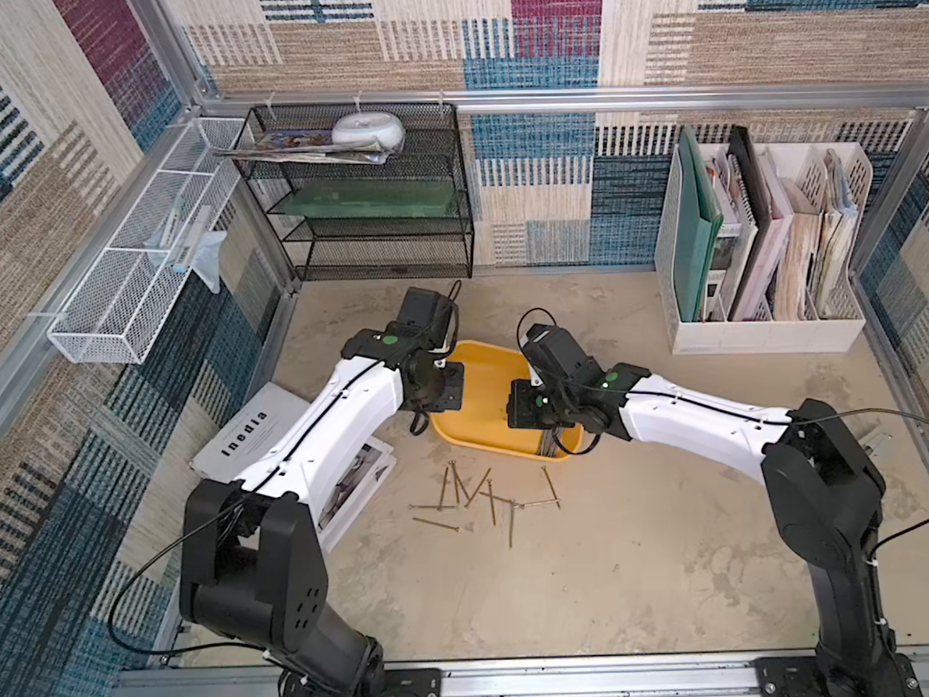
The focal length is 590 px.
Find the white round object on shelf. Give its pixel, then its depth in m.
(385, 130), 0.901 m
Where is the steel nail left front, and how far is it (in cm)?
(426, 520), 90.0 cm
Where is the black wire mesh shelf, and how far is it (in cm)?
(349, 191), 109.5 cm
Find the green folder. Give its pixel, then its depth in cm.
(695, 216), 86.6 cm
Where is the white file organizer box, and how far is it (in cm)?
(757, 242), 90.1 cm
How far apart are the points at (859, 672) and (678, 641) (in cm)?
23.3
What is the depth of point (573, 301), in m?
1.183
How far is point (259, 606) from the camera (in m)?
0.447
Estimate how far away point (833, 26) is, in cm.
89.2
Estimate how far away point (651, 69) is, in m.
0.941
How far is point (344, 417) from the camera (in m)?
0.530
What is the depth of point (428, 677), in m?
0.761
